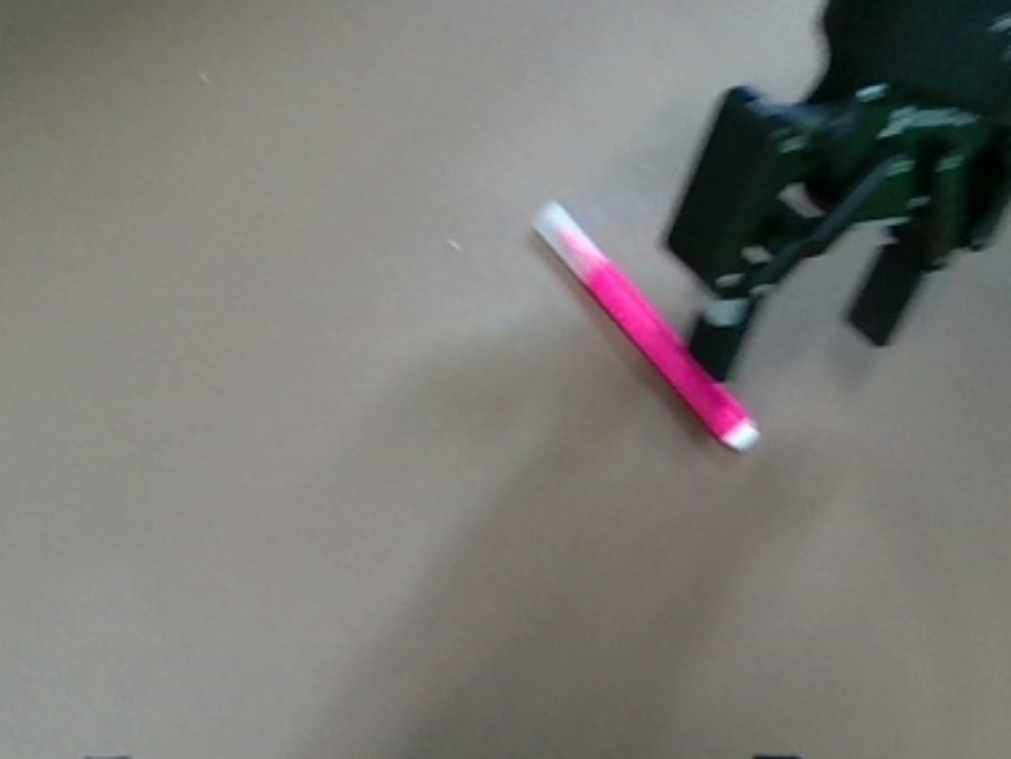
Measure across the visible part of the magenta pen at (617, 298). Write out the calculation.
Physical size ≈ 13.9 cm
Edges: (541, 212), (749, 447)
Size in the image = √((749 − 541)² + (447 − 212)²) = 314 px
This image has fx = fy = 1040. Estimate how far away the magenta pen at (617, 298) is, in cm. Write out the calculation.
Distance from the camera = focal length × physical size ÷ size in the image = 1040 × 13.9 ÷ 314 = 46.0 cm
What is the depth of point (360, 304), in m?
0.426
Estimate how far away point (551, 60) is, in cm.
52.8
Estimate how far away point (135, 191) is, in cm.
42.1
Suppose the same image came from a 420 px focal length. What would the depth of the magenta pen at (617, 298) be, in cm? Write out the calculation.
Distance from the camera = focal length × physical size ÷ size in the image = 420 × 13.9 ÷ 314 = 18.6 cm
